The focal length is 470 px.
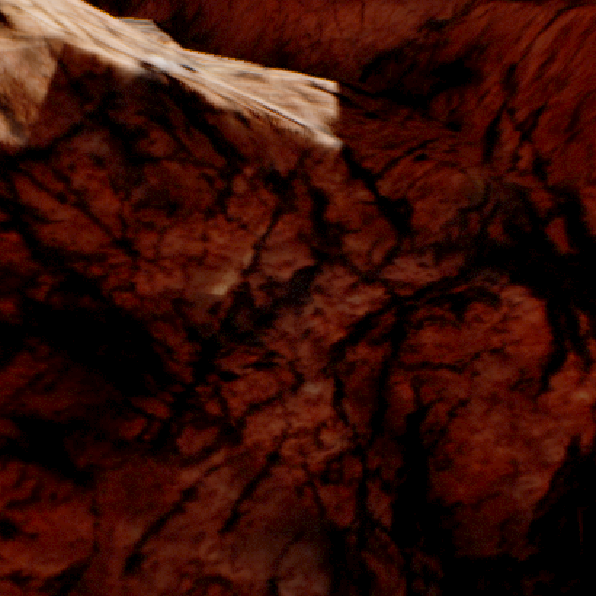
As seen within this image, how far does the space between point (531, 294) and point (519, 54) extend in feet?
10.2

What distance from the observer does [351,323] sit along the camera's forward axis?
16.4 ft

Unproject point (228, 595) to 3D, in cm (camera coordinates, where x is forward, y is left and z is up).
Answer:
(389, 62, -268)

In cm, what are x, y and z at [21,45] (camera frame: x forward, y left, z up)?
(433, 246, 221)

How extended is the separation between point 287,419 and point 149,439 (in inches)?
55.5

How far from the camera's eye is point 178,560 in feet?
12.8

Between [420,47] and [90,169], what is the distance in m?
5.40

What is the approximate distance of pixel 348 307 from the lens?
200 inches

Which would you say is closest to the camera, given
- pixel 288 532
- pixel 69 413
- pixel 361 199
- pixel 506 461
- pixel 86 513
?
pixel 86 513

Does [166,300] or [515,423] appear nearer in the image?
[166,300]

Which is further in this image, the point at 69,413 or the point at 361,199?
the point at 361,199

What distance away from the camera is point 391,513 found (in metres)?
4.74

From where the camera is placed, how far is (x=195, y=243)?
4.78m

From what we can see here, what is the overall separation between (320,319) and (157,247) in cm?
180

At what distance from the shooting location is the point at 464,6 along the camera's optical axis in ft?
24.0

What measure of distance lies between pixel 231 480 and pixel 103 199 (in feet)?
9.68

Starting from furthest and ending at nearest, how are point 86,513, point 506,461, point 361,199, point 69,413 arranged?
point 361,199, point 506,461, point 69,413, point 86,513

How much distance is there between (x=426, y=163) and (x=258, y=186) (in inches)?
82.0

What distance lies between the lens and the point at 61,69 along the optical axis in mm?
4604

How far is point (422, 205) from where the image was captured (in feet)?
18.7

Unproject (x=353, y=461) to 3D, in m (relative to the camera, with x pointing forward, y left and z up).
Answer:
(4.66, -0.57, -1.70)

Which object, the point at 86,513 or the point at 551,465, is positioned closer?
the point at 86,513

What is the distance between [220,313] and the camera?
477 centimetres
